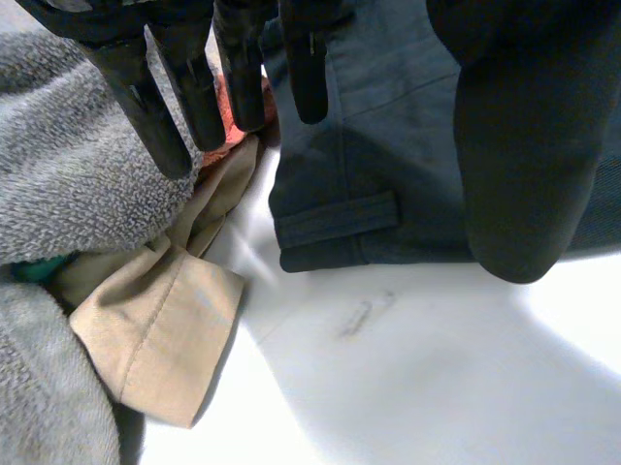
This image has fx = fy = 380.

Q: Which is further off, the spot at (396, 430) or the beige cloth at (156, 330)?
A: The beige cloth at (156, 330).
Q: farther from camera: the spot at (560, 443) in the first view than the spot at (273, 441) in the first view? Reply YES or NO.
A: NO.
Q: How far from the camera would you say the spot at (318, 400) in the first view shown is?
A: 12.8 cm.
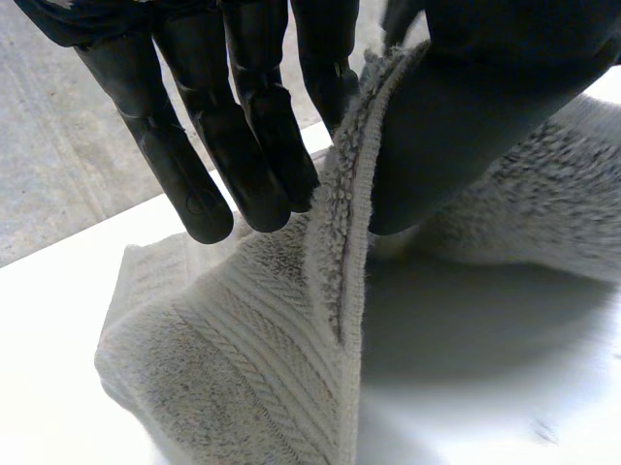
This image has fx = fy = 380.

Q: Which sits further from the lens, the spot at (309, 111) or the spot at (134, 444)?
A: The spot at (309, 111).
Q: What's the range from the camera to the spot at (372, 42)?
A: 102.1 cm.
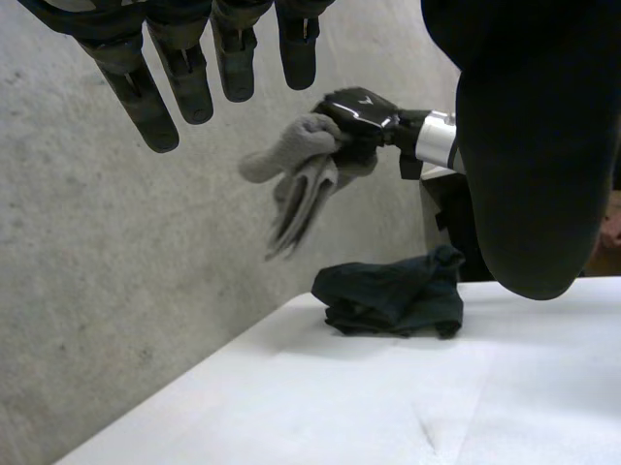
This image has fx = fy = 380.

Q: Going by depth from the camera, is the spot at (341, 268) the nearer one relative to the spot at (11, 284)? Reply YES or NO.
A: NO.
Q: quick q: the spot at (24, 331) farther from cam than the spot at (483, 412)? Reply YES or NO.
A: YES.
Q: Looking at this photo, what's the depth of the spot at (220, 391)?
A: 61.9 cm.
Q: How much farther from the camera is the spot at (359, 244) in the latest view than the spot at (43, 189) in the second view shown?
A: 71.8 cm.
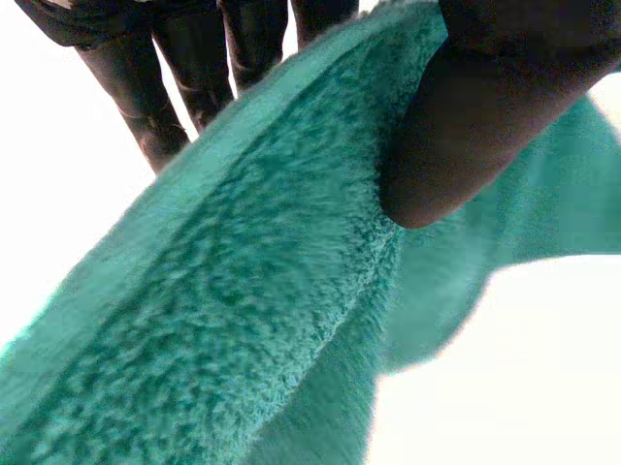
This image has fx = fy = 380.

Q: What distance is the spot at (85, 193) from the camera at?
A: 57.9 cm.
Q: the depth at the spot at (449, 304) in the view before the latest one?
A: 60.3 cm.
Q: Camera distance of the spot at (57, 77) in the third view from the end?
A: 56.8 cm.
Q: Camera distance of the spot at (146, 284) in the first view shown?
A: 17.9 cm.
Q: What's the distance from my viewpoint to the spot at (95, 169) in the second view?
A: 61.9 cm.
